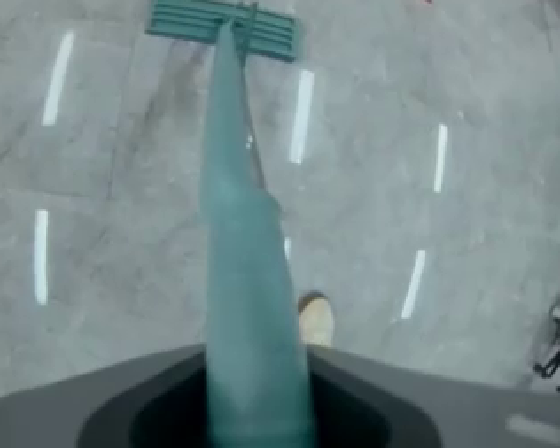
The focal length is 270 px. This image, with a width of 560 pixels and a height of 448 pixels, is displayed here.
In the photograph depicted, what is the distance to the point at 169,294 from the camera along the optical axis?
1.731 feet

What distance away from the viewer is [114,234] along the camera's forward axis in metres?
0.47

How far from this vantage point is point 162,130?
472mm

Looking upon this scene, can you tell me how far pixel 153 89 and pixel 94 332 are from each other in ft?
1.76

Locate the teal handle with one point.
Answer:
[256, 376]

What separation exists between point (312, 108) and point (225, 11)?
11.17 inches

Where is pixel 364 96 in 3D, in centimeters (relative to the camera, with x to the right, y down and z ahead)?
(21.1, -31.0, 61.1)

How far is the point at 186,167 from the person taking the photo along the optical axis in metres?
0.50

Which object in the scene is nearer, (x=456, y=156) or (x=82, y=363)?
(x=82, y=363)

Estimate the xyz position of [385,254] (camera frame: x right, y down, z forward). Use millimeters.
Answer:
(284, 81, 703)

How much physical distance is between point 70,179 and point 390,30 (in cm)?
86.1

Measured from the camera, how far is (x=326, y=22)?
0.55m

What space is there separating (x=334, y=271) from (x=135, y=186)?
49.4 centimetres

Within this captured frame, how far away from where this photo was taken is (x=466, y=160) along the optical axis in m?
0.77

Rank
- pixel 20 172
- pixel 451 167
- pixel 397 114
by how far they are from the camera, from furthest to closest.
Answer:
pixel 451 167, pixel 397 114, pixel 20 172

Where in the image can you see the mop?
[240,199]

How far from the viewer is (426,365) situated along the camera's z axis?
2.832ft

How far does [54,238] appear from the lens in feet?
1.40

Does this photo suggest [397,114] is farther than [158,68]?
Yes
